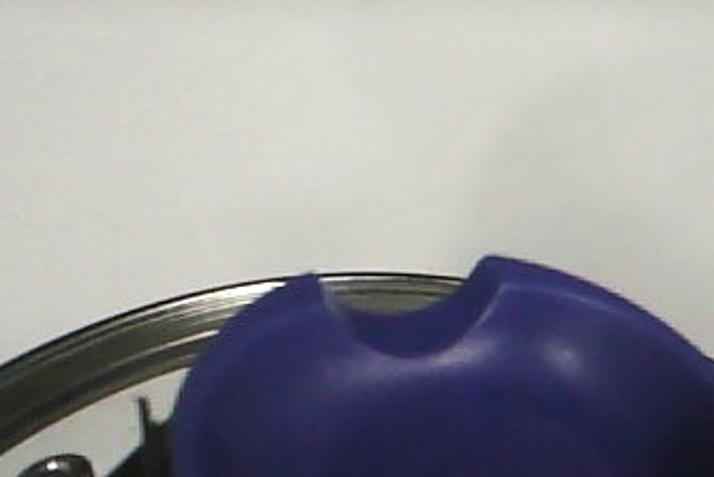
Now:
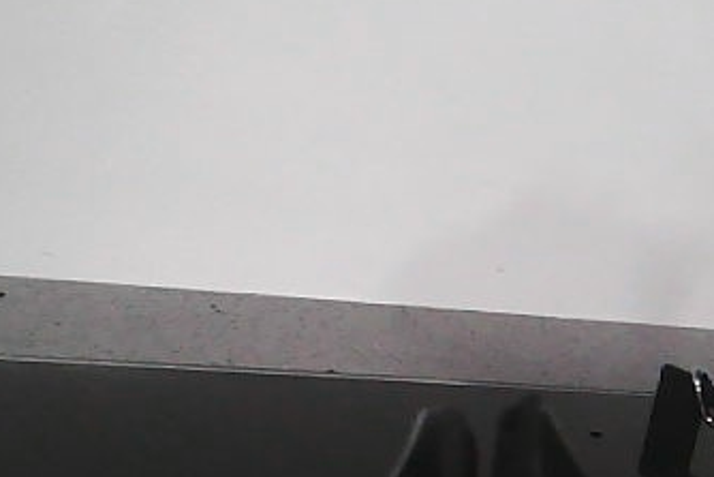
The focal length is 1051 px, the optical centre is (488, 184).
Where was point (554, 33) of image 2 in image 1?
[560, 168]
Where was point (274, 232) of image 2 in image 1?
hidden
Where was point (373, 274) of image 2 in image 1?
hidden
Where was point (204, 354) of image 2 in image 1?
out of view
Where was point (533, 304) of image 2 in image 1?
hidden
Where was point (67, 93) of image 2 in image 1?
out of view
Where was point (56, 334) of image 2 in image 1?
out of view
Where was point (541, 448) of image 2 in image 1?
on the gripper
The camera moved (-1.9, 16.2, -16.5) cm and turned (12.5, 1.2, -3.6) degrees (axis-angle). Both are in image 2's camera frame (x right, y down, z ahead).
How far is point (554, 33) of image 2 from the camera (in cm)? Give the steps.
Match in image 1: (560, 168)
Lens distortion: small
Corrected for the turn = (560, 168) rotated by (-12.5, -1.2, 3.6) degrees = (533, 404)
Disparity in y = 404 − 33 = 371 px
Pixels from centre = 404 − 184 = 220 px
Depth = (focal length × move down − pixels from centre × move ahead) ÷ disparity = (1051 × 16.2 − 220 × (-16.5)) ÷ 371 = (17026.2 − (-3630)) ÷ 371 = 20656.2 ÷ 371 = 55.7 cm
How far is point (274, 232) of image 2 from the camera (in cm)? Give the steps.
Match in image 1: hidden, so can't triangulate
Depth ≈ 56.1 cm
